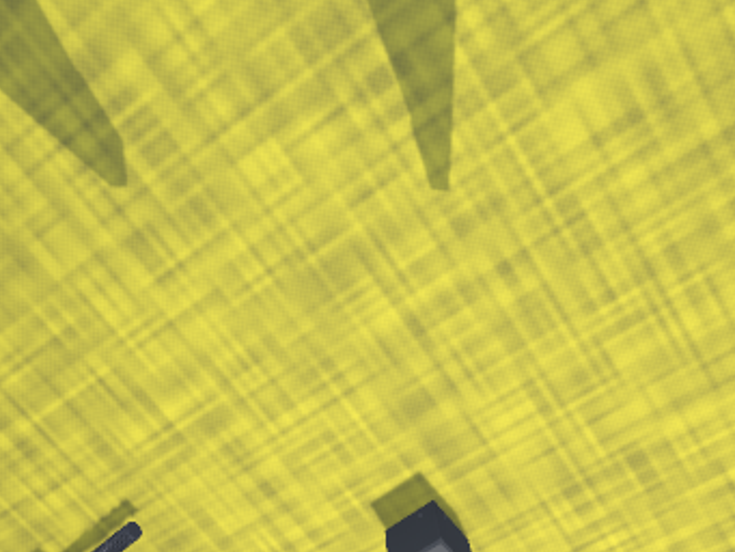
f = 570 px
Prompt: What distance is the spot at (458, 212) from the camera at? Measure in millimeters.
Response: The camera is 202 mm from the spot at (458, 212).

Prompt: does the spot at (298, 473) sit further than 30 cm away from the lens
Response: no

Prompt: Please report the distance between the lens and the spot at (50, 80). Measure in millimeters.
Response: I'd say 188 mm.

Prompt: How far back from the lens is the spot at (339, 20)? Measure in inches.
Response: 7.3 in or so.

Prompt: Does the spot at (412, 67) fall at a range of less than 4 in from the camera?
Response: no

